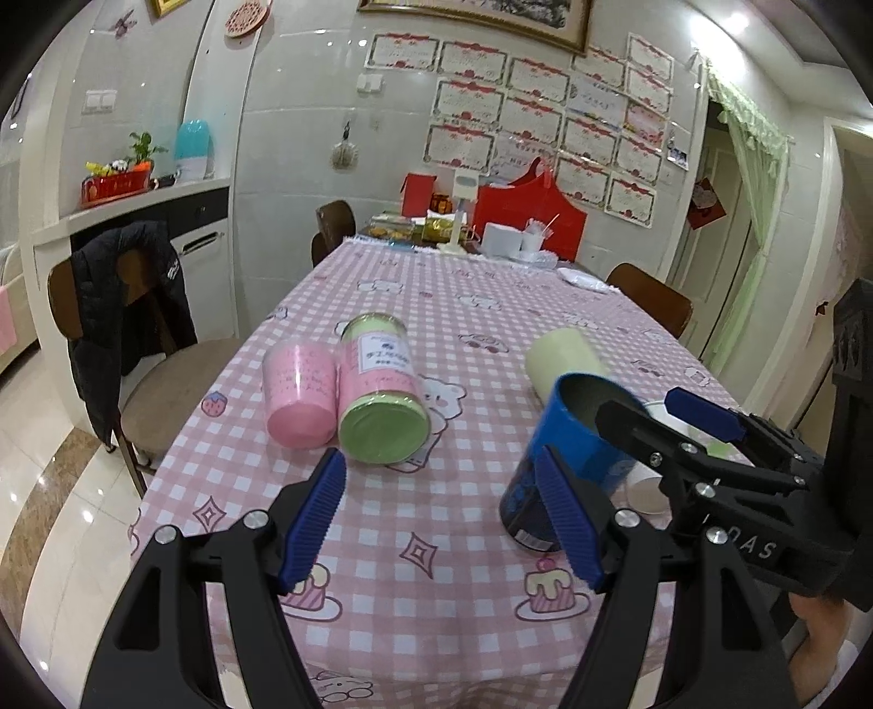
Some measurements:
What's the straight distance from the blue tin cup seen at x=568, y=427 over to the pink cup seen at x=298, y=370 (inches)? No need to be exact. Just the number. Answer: 7
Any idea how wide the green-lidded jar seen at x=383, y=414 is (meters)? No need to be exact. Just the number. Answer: 0.06
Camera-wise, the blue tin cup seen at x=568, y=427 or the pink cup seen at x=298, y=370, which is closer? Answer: blue tin cup
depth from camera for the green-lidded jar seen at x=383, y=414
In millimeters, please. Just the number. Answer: 222
